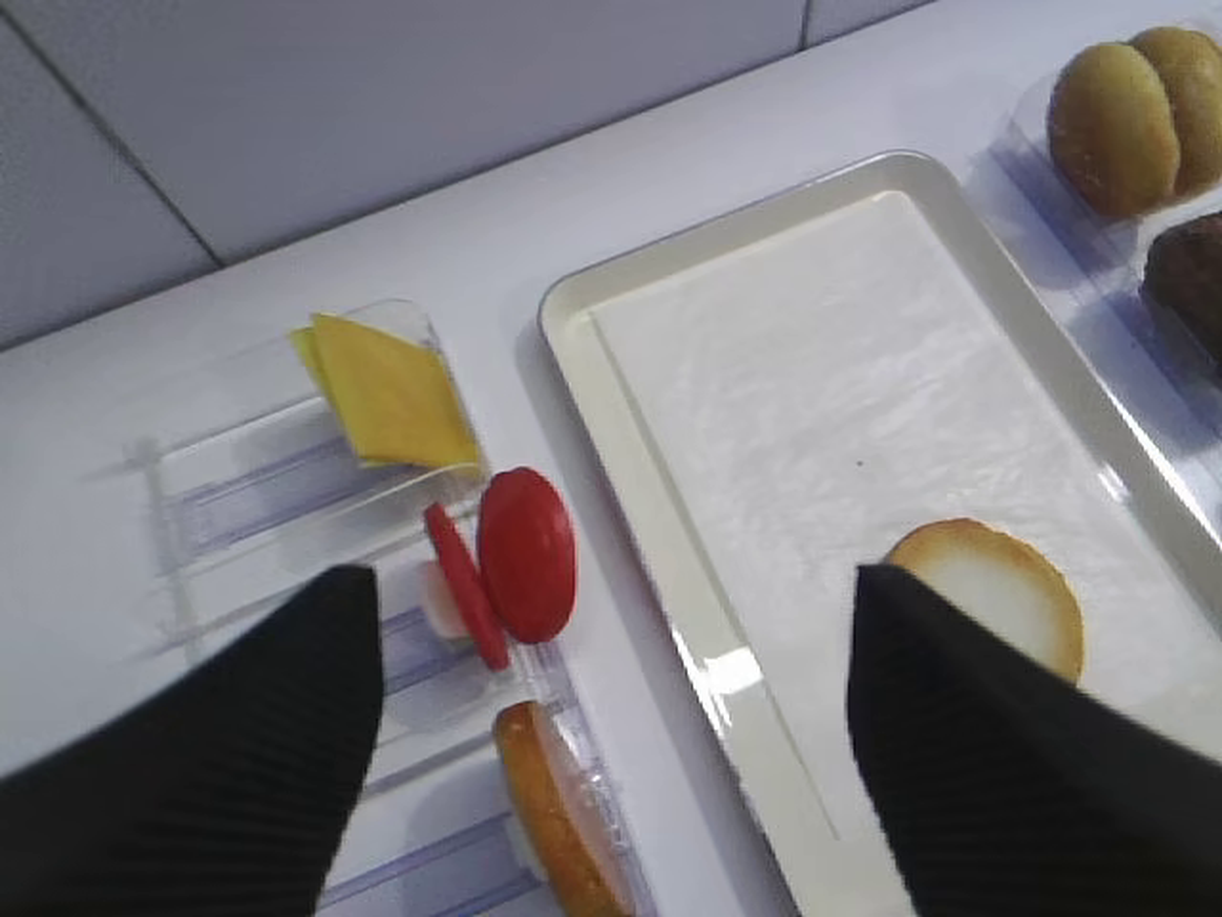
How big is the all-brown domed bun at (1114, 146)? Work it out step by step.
Real span ≈ 8.7 cm
Edge pixels: (1091, 48), (1130, 214)
Apparent span = √((1130 − 1091)² + (214 − 48)²) = 171 px
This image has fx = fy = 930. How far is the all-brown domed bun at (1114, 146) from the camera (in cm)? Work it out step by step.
Distance from the camera = focal length × real span ÷ apparent span = 930 × 8.7 ÷ 171 = 47.3 cm
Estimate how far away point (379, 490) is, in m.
0.515
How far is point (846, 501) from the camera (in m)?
0.486
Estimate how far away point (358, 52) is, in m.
0.492
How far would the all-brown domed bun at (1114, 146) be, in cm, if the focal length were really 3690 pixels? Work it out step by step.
Distance from the camera = focal length × real span ÷ apparent span = 3690 × 8.7 ÷ 171 = 187.7 cm
